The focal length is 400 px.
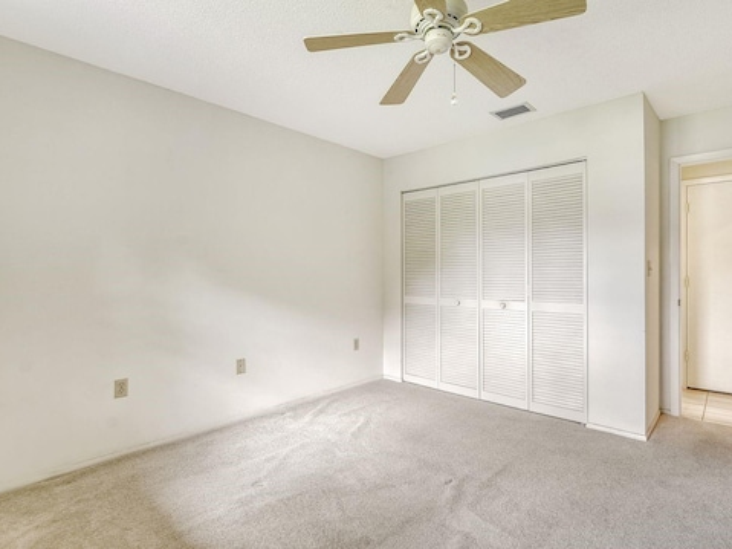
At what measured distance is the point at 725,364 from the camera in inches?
138

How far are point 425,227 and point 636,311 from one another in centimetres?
200

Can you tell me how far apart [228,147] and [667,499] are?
139 inches

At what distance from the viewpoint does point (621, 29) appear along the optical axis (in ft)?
6.36

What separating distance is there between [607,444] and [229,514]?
2.35 meters

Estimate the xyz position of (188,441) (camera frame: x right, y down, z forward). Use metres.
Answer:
(-1.20, 1.13, 2.78)

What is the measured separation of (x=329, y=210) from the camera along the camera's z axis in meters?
3.84

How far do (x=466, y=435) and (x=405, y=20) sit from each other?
258 cm

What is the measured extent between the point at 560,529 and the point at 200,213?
288 centimetres

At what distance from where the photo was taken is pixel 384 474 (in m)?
2.26

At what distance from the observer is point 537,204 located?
124 inches

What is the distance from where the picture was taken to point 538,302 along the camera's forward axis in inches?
123

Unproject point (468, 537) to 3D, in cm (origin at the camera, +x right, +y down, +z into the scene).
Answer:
(45, 114, 170)

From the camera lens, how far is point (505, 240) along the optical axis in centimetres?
336

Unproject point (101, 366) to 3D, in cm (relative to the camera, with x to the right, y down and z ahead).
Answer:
(-160, 56, 252)

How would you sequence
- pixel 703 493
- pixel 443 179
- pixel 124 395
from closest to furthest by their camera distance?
pixel 703 493, pixel 124 395, pixel 443 179

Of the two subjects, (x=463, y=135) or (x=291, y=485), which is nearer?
(x=291, y=485)

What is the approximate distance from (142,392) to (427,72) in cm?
273

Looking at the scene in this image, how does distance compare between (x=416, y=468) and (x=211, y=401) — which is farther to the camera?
(x=211, y=401)

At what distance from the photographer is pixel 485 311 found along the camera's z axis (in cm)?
352

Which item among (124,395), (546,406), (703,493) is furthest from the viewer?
(546,406)

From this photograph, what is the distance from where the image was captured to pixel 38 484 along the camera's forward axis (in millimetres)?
2270

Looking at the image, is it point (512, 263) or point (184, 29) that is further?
point (512, 263)
